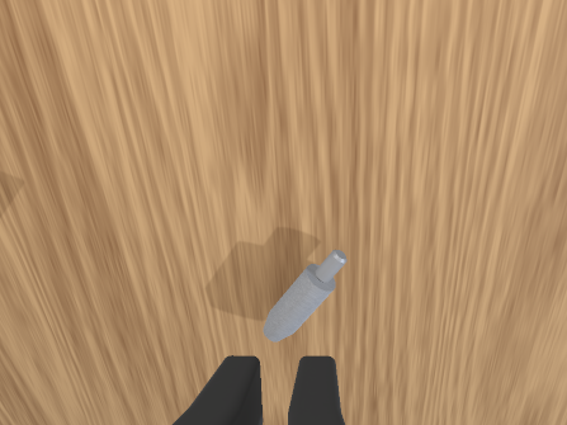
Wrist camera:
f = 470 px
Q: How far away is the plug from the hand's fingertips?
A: 0.033 m
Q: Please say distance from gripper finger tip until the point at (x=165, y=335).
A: 0.074 m
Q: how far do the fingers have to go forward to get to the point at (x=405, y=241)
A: 0.033 m
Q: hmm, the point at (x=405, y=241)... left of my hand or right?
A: Right
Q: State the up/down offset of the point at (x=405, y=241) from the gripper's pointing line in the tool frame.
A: Up 0.032 m
